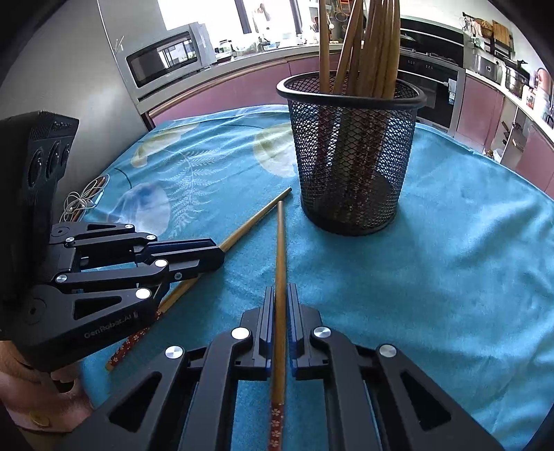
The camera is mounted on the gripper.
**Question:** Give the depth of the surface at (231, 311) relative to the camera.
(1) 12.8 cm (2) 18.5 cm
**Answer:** 1

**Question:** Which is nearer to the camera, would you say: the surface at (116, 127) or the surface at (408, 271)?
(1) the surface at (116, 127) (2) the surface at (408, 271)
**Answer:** 2

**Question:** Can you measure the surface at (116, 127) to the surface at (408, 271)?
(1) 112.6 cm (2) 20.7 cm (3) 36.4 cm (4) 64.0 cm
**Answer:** 4

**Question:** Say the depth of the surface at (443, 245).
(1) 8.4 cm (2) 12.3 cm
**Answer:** 2

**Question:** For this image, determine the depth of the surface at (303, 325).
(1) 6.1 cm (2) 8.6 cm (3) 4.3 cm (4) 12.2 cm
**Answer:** 2

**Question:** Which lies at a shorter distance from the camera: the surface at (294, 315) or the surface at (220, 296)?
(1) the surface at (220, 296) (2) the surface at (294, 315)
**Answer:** 2

